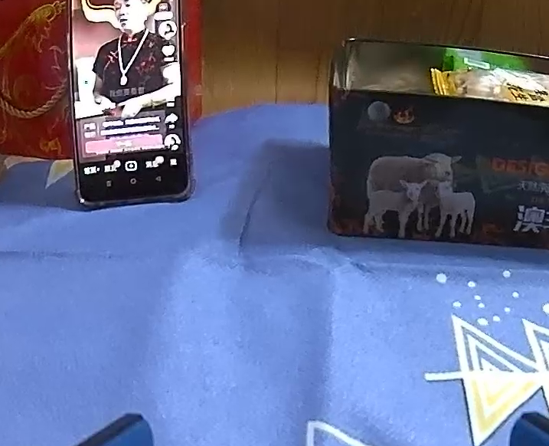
1. In three-dimensional space, how far apart are pixel (78, 275) and pixel (262, 270)?
A. 0.03 m B. 0.01 m C. 0.10 m D. 0.05 m
C. 0.10 m
2. distance from camera to pixel (78, 275)?
A. 0.29 m B. 0.20 m
A. 0.29 m
3. What's the depth of pixel (175, 204) in this frame?
A. 0.73 m B. 0.35 m
B. 0.35 m
4. Depth-wise, which is further back, pixel (223, 34) or pixel (262, 270)?
A. pixel (262, 270) B. pixel (223, 34)
B. pixel (223, 34)
5. What is the direct line distance between pixel (446, 289) and pixel (175, 204)?
A. 0.36 m B. 0.17 m
B. 0.17 m
6. Is pixel (245, 329) less than 0.2 m out from the lens?
A. Yes B. No
B. No
